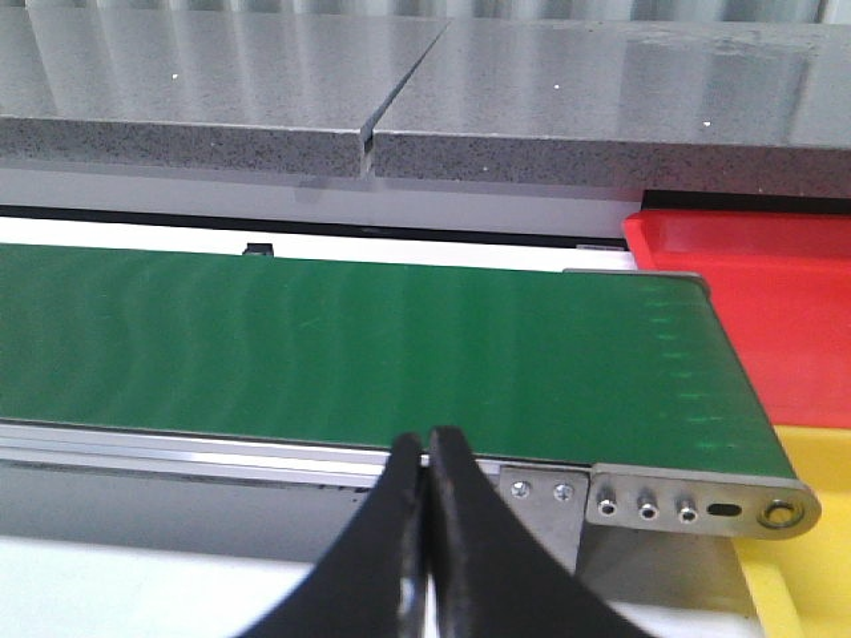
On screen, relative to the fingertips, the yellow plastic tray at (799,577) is lower.
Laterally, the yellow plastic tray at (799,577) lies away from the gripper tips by 16.1cm right.
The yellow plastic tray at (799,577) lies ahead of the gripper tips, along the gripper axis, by 13.0cm.
